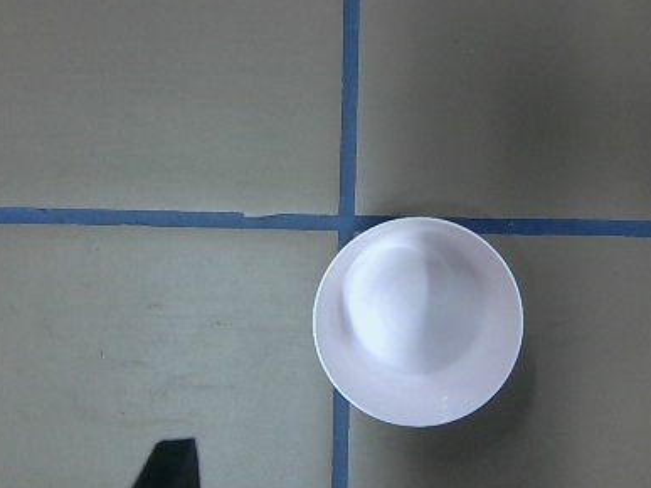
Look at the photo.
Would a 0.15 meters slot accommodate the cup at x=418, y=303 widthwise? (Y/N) Y
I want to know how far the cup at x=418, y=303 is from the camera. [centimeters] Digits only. 48.5
